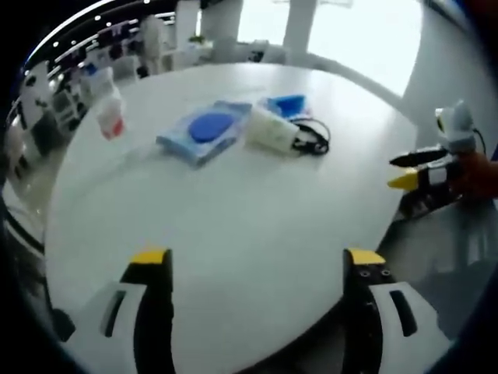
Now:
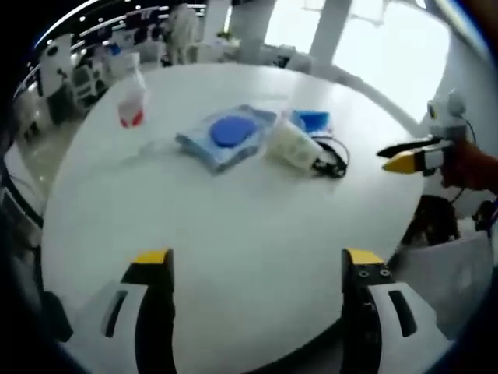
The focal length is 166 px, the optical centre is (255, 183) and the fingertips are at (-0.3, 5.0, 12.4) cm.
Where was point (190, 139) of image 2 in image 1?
[169, 139]
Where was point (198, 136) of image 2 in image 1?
[177, 136]
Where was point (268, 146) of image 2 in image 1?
[246, 135]
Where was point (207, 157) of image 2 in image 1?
[188, 154]
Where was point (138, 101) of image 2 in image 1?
[115, 112]
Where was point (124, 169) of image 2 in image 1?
[113, 179]
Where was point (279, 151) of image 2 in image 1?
[257, 137]
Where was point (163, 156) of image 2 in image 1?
[147, 160]
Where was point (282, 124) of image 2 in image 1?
[257, 112]
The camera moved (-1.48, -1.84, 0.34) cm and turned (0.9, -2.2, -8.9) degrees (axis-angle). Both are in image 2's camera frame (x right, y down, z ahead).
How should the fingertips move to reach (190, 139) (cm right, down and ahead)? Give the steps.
In image 1: (169, 139)
Lens distortion: too large to triangulate
Depth by eye ≈ 24.8 cm
Right of the camera ≈ -10.7 cm
Down from the camera ≈ -7.2 cm
From the fingertips = (right, down, depth) - fingertips = (-10.7, -7.2, 24.8) - (-0.3, 5.0, 12.4) = (-10.4, -12.2, 12.4) cm
Between the fingers? no
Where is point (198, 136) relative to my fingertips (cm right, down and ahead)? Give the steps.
In image 1: (177, 136)
Lens distortion: too large to triangulate
Depth by eye ≈ 27.8 cm
Right of the camera ≈ -10.3 cm
Down from the camera ≈ -8.4 cm
From the fingertips = (right, down, depth) - fingertips = (-10.3, -8.4, 27.8) - (-0.3, 5.0, 12.4) = (-10.0, -13.4, 15.4) cm
Between the fingers? no
